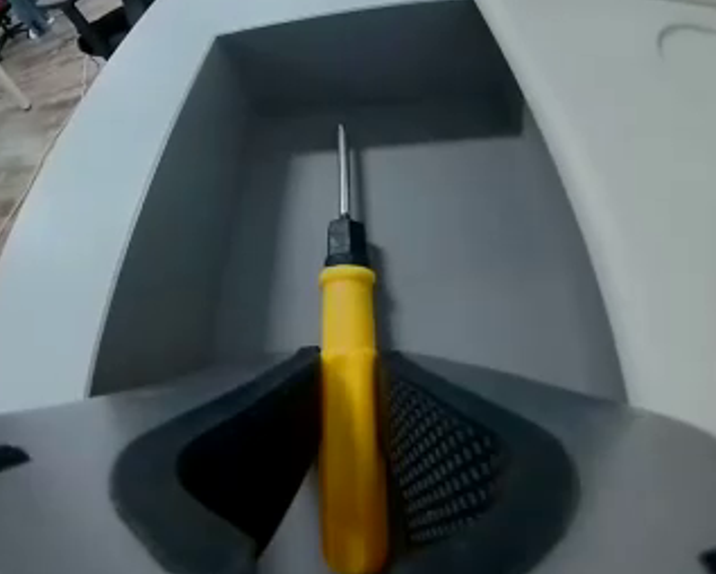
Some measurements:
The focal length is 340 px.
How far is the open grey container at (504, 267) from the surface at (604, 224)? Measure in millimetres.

Around 65 mm.

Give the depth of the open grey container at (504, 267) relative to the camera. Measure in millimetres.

Around 127 mm.

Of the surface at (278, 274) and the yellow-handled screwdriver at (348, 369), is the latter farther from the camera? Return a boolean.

False

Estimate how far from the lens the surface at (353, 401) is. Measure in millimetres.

Around 113 mm.

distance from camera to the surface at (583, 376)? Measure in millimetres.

Around 111 mm.

